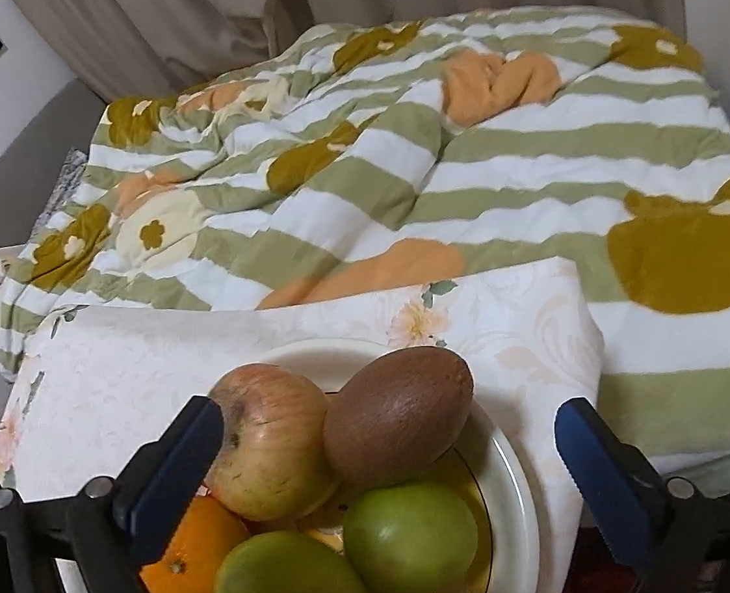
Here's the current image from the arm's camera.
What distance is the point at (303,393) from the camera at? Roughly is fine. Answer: The depth of the point at (303,393) is 6 in.
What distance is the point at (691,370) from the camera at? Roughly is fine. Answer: The depth of the point at (691,370) is 9 in.
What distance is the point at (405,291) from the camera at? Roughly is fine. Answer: The depth of the point at (405,291) is 10 in.
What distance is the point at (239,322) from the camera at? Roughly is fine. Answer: The depth of the point at (239,322) is 12 in.
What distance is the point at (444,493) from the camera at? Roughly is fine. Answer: The depth of the point at (444,493) is 5 in.
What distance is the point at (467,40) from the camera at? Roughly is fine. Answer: The depth of the point at (467,40) is 27 in.
